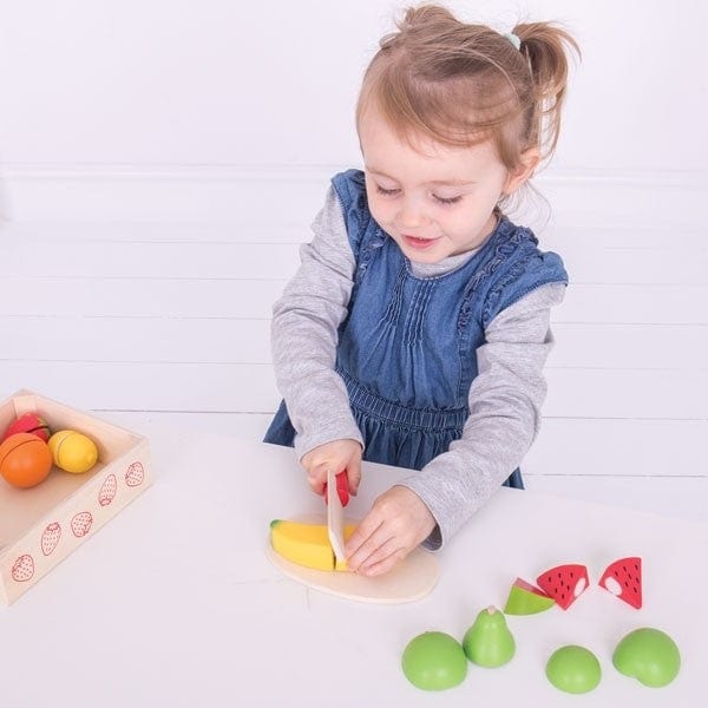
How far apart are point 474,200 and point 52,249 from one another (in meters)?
1.78

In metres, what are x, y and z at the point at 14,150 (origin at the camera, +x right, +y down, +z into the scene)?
(-0.93, -0.56, 2.59)

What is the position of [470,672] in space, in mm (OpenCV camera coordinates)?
(87, 239, 708)

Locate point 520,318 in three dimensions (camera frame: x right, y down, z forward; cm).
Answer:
(19, -4, 105)

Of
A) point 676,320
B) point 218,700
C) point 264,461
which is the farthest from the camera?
point 676,320

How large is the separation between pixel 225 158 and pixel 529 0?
0.90 metres

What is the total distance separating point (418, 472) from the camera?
896 millimetres

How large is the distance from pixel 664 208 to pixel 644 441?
109cm

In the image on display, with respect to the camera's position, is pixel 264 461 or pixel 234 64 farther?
pixel 234 64

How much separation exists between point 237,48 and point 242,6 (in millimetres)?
107

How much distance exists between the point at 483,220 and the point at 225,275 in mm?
1451

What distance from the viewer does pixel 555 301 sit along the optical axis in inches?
42.5

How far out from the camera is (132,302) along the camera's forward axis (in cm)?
225

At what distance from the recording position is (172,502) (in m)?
0.87

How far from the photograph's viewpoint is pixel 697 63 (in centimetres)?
250

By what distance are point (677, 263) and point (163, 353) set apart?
1390mm

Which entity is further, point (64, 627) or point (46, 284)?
point (46, 284)

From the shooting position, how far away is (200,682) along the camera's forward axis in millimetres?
690

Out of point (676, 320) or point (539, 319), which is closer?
point (539, 319)

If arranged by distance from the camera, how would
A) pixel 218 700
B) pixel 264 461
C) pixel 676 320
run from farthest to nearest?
pixel 676 320 → pixel 264 461 → pixel 218 700

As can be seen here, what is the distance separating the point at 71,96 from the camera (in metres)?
2.51

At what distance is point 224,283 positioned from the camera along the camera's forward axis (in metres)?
2.35

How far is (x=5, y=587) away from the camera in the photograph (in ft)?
2.44
